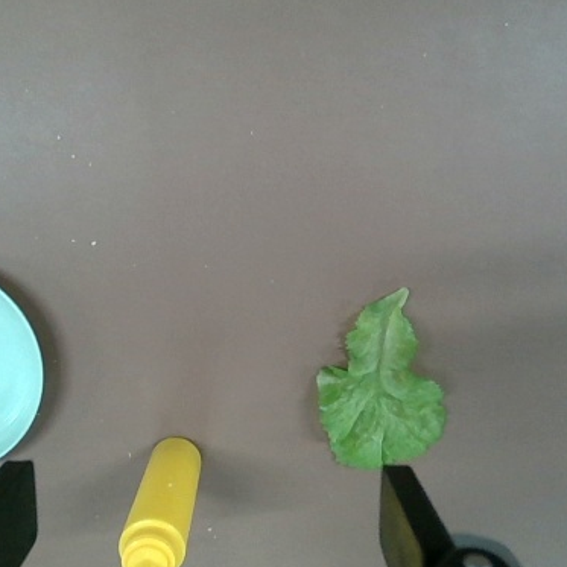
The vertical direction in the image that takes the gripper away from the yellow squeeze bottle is up.
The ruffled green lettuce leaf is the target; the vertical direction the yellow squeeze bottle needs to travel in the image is up.
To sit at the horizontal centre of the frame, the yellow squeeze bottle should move right.
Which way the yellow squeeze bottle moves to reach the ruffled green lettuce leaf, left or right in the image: right.
